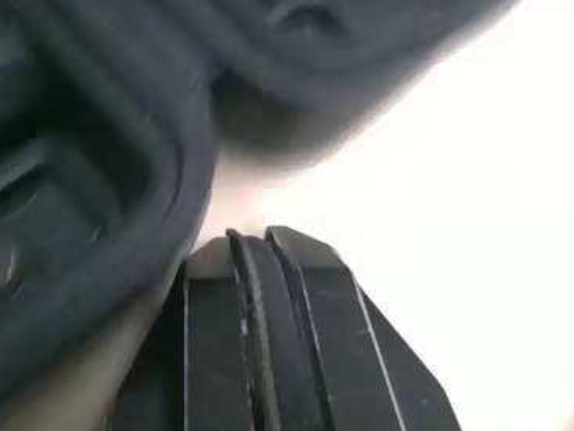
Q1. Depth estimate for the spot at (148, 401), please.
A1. Approximately 6.3 centimeters.

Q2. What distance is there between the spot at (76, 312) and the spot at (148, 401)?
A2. Approximately 1.4 centimeters.

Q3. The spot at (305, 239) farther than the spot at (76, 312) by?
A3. Approximately 2.8 centimeters.

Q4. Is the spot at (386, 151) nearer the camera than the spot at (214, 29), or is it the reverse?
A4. The spot at (214, 29).

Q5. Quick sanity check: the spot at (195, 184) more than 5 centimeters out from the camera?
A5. Yes.

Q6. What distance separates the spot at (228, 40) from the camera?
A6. Approximately 8.2 centimeters.

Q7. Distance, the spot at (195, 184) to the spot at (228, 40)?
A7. Approximately 2.2 centimeters.

